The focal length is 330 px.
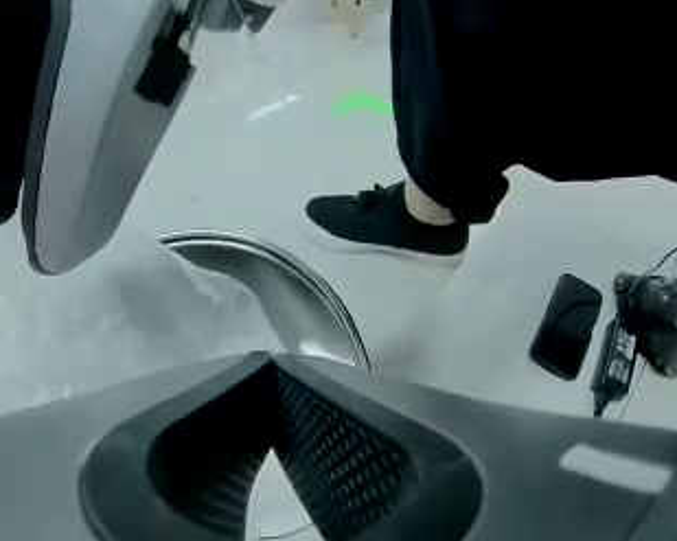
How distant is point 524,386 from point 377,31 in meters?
1.308

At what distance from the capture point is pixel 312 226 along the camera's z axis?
57.7 centimetres

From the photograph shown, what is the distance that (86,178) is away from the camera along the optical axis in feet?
0.257

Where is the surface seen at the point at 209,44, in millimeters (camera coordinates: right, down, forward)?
(-560, -1020, 1192)

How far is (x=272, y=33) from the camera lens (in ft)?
3.947

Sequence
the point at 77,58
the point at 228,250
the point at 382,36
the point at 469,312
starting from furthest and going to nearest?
the point at 382,36
the point at 469,312
the point at 228,250
the point at 77,58

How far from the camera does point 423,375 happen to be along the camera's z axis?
48.3 cm

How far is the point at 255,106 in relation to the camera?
86.7cm

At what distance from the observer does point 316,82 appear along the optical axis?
928 mm

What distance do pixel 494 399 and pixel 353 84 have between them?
879 millimetres

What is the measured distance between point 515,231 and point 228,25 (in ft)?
2.023

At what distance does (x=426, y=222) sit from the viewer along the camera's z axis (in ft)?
1.635

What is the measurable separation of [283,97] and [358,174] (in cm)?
41.2

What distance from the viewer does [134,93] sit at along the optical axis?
7.6 centimetres

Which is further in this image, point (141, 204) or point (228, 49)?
point (228, 49)

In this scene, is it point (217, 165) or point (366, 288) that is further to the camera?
point (217, 165)

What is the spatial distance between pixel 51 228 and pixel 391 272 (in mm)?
517

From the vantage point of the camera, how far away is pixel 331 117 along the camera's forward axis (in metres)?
0.820

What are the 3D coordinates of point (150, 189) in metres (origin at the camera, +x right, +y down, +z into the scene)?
(-0.449, -0.184, 0.689)

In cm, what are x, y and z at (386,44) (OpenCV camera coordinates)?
(21.3, -81.9, 106.0)

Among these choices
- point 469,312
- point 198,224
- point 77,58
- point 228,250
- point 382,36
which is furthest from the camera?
point 382,36

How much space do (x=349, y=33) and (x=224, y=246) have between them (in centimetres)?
128.3

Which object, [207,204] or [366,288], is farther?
[207,204]
